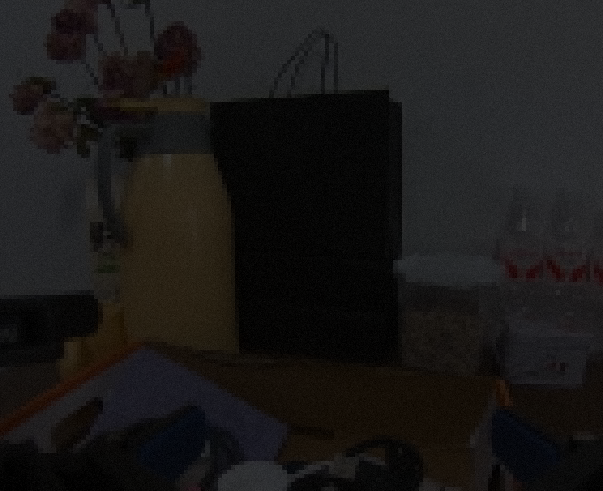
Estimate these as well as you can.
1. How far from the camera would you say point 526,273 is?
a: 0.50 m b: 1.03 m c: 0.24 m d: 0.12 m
a
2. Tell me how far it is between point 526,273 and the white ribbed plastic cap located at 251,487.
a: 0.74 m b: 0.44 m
b
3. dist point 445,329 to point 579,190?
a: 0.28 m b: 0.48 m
a
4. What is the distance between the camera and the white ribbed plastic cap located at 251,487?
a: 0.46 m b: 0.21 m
b
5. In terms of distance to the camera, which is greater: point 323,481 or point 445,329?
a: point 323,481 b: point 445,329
b
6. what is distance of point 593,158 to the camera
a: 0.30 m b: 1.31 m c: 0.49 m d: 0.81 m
c
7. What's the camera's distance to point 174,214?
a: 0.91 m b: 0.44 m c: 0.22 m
b
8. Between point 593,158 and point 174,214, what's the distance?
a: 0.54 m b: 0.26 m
a
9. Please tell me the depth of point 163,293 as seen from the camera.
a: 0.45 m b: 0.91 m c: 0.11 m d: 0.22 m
a
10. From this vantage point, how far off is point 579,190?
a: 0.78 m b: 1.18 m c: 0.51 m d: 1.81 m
c
